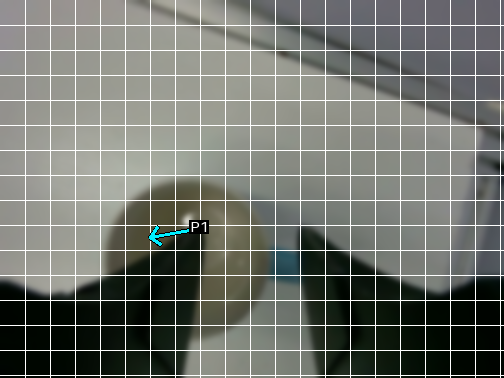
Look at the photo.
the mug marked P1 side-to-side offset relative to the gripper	5.8 cm to the left
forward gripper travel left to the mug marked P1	1.4 cm
